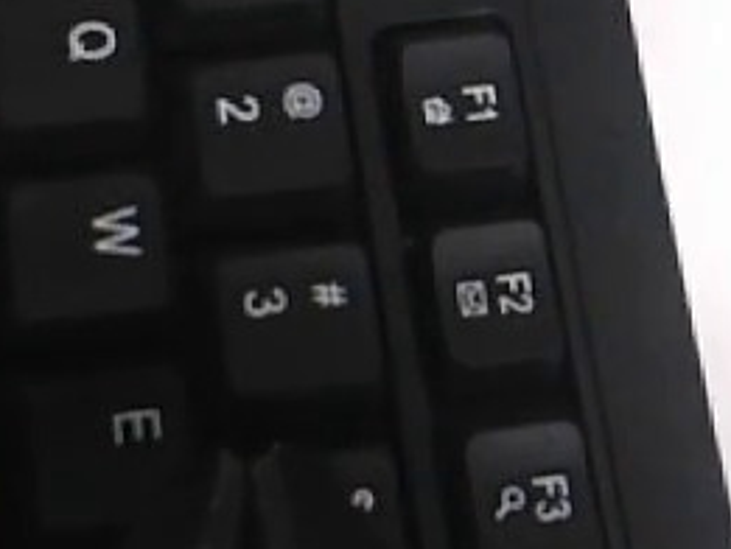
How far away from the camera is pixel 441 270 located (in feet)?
0.43

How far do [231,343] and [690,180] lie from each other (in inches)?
2.39

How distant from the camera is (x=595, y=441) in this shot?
0.436 feet

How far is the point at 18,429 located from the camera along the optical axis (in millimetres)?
124

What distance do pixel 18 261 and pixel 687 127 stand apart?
0.08 m

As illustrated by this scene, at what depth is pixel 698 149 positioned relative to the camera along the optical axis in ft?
0.53

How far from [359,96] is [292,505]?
0.05 m

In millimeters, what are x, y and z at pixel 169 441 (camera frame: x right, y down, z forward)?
(-18, 15, 125)

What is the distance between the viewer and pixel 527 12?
0.462 feet

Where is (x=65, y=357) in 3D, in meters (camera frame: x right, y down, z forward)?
(-0.028, 0.008, 0.126)

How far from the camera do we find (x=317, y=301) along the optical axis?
12.9cm

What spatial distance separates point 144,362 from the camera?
0.417ft

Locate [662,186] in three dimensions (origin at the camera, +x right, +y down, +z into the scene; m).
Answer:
(0.029, -0.009, 0.140)

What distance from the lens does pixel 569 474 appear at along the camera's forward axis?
13.0 centimetres

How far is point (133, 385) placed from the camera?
0.412ft

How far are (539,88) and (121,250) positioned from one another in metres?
0.04
